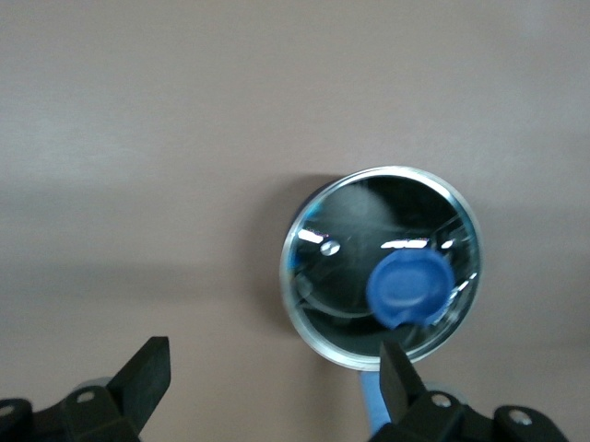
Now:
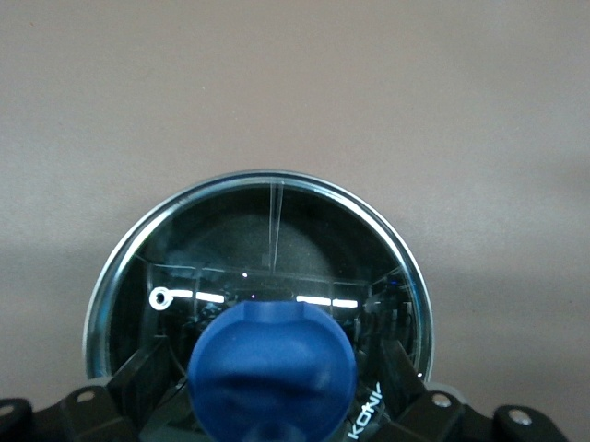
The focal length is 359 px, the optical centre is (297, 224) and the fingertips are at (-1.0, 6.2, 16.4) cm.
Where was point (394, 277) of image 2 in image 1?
[452, 222]
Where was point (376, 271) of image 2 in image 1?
[438, 220]
